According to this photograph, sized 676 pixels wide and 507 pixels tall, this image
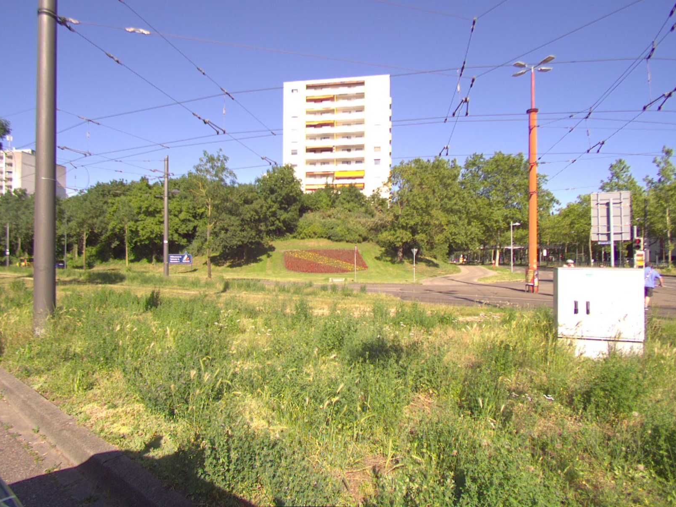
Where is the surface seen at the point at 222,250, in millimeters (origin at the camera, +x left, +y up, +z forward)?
(14669, 320, 52387)

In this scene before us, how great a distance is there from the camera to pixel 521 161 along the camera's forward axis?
70433 millimetres

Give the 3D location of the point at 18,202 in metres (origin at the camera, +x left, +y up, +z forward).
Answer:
(39.33, 6.13, 49.15)

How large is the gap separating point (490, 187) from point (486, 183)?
3.80ft

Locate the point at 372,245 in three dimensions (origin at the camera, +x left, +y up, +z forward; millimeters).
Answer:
(-4376, 1047, 54218)

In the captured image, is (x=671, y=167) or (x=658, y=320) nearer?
(x=658, y=320)

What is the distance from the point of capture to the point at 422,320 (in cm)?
900

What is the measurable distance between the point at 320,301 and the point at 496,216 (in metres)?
62.3

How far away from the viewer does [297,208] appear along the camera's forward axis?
53456 millimetres

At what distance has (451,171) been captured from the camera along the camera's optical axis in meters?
77.1

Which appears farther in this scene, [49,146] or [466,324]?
[466,324]

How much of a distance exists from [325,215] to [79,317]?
5036cm

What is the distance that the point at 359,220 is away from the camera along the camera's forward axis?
57532mm

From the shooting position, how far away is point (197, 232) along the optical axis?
53.7 metres

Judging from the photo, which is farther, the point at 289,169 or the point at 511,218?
the point at 511,218

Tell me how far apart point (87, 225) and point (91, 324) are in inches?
1375

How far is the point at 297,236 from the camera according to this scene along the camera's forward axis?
54.1m

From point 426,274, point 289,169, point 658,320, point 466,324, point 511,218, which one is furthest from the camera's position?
point 511,218

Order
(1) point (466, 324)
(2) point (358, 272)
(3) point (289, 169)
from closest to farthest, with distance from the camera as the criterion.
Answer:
(1) point (466, 324), (2) point (358, 272), (3) point (289, 169)

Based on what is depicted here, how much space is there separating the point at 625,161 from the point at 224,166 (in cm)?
5390

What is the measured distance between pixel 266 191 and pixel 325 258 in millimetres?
11432

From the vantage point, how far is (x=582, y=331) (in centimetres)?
685

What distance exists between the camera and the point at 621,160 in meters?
56.8
